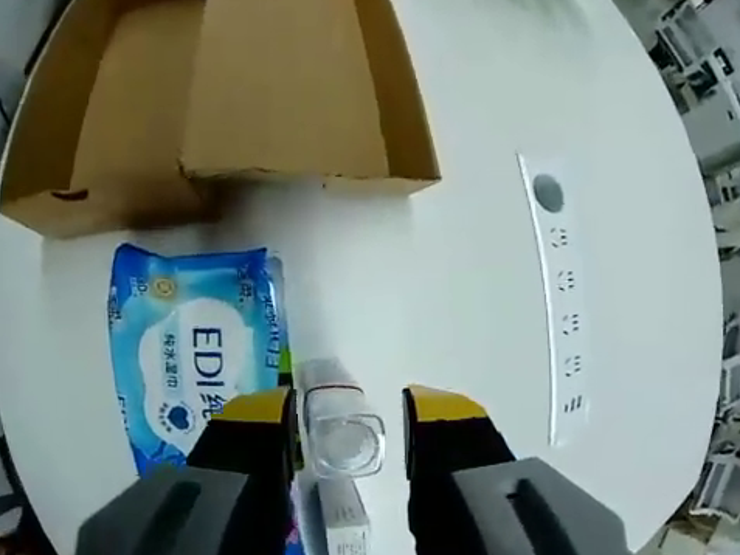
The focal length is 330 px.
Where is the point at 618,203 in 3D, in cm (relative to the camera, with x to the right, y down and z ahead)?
(30.5, -8.0, 30.7)

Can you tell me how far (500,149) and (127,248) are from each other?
31.3cm

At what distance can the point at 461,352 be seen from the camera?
9.70 inches

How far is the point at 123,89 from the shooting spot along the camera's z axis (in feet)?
0.669

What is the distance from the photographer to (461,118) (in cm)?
27.0

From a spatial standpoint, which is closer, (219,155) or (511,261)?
(219,155)

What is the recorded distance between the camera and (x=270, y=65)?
17.4 cm

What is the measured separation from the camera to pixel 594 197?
0.975 ft

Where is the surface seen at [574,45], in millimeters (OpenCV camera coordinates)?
(332, -349, 339)

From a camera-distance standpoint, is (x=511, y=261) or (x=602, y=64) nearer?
(x=511, y=261)

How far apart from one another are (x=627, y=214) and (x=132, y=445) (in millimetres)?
533

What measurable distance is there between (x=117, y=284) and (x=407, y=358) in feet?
0.679

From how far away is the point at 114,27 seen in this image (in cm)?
19.8

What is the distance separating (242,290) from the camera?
18.3 centimetres

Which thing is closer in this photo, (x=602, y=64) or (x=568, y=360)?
(x=568, y=360)

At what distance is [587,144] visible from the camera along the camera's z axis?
306mm

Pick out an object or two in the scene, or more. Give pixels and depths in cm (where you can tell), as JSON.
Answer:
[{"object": "blue soft wipes pack", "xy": [196, 354], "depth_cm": 17.1}, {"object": "clear bottle", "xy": [342, 431]}]

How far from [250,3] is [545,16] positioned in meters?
0.458
